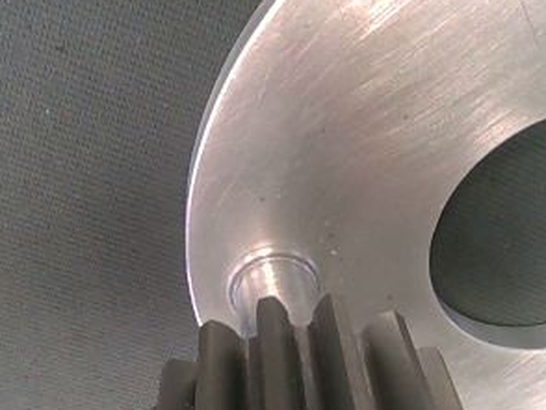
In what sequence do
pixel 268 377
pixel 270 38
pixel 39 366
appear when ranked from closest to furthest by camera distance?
pixel 268 377 < pixel 270 38 < pixel 39 366

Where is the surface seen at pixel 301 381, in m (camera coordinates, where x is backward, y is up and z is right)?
(-0.082, -0.020, 0.003)

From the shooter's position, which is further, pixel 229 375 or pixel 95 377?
pixel 95 377

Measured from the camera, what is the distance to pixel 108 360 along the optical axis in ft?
0.460

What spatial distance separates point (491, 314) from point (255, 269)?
0.169 ft

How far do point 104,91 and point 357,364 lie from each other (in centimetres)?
6.1

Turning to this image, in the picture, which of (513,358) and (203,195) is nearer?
(203,195)

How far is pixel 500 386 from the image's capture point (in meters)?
0.145

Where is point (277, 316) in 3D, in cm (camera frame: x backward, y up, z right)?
(-9.1, -1.4, 0.1)

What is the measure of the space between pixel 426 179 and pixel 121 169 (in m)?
0.051

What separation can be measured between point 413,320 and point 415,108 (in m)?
0.042

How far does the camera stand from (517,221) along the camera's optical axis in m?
0.136

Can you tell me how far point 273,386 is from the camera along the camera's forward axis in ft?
0.255

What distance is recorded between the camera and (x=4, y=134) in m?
0.117

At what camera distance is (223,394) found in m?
0.080

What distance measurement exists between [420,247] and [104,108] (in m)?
0.059

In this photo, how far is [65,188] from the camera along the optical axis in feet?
0.401

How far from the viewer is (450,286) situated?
14.0 cm

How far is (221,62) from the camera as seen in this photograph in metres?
0.116

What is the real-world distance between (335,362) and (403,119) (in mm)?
49

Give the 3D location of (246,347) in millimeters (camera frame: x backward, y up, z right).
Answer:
(-91, -18, -3)

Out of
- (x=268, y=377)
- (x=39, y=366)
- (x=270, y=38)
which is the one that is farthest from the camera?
(x=39, y=366)
